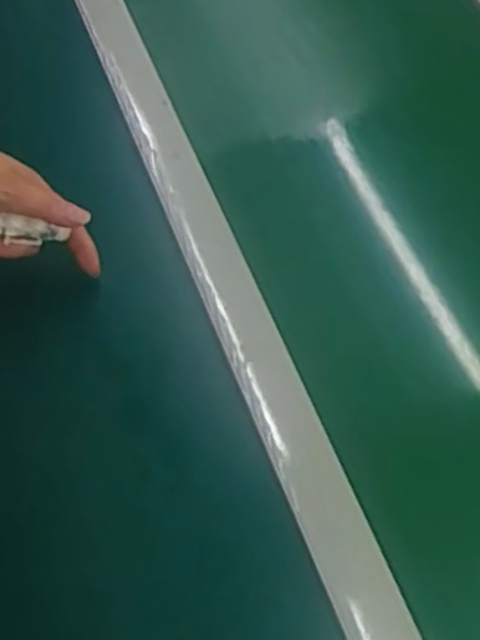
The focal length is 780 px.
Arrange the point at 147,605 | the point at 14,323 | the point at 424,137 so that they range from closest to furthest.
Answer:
the point at 147,605
the point at 14,323
the point at 424,137

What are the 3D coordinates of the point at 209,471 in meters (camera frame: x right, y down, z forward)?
(-0.020, 0.099, 0.536)

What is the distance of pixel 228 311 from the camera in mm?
575

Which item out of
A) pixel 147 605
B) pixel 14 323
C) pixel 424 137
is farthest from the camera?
pixel 424 137

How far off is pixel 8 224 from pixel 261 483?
0.787ft

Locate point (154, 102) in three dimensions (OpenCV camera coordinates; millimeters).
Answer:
(-73, -186, 661)

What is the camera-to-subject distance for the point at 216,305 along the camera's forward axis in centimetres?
57.3

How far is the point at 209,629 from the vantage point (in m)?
0.494

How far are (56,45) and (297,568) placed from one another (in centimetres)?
48.2

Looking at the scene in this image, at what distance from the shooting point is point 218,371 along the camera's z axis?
554mm

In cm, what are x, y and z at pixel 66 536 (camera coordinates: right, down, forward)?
(-11.0, 13.6, 52.3)

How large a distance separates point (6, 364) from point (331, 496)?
0.237 metres

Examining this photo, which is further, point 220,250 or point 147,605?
point 220,250

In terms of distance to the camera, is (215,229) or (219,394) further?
(215,229)

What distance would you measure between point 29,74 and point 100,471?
360 mm

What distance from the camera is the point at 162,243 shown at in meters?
0.605

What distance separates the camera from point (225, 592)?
501 millimetres

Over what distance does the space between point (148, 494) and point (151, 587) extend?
57mm

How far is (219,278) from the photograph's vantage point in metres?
0.590

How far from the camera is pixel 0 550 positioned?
514 mm

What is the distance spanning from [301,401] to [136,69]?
1.083 feet

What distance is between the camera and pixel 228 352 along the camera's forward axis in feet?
1.828
